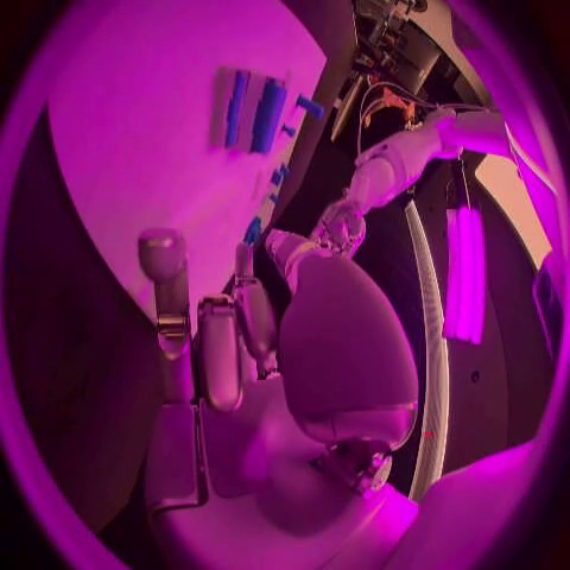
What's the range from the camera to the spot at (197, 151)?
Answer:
9.8 cm
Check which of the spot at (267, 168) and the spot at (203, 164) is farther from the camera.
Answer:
the spot at (267, 168)
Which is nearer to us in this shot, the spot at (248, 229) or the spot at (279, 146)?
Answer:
the spot at (279, 146)
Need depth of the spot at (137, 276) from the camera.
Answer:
9.9 cm
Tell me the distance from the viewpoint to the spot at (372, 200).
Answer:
28.8 cm
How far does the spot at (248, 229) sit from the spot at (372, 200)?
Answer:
26.5 cm
